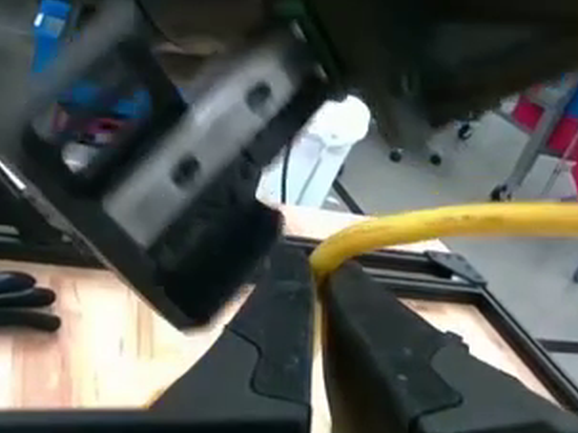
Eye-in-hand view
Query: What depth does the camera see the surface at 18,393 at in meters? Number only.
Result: 0.42
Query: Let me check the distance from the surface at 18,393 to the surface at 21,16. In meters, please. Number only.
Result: 2.47
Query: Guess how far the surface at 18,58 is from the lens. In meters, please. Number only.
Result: 2.83
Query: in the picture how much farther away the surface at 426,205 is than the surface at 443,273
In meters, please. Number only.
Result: 2.39
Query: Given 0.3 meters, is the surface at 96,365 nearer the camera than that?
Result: No.
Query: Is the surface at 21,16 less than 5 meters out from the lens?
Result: Yes.
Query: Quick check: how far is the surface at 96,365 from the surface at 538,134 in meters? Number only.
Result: 3.28
